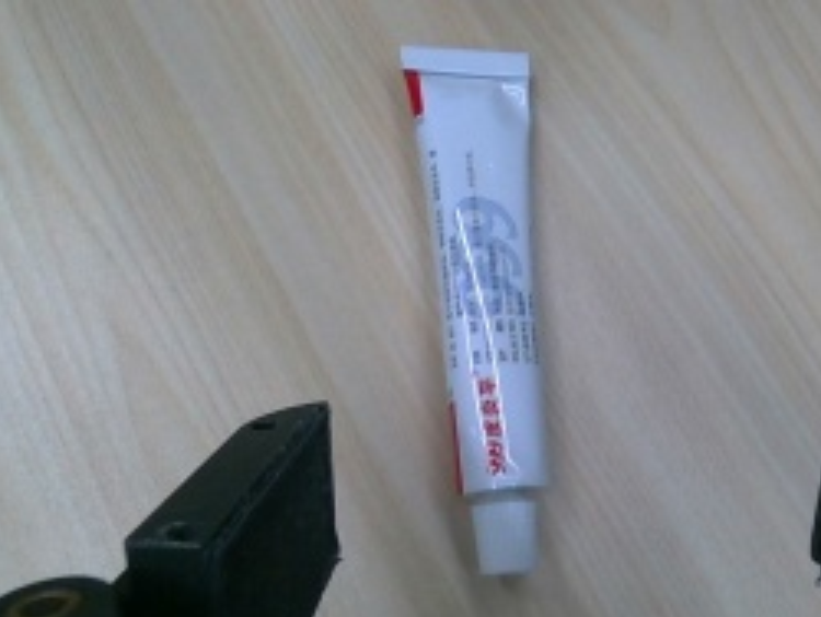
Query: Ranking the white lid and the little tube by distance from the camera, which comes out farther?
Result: little tube
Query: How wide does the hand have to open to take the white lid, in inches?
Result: 0.5
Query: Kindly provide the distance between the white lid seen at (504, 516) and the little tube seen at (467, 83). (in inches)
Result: 4.4
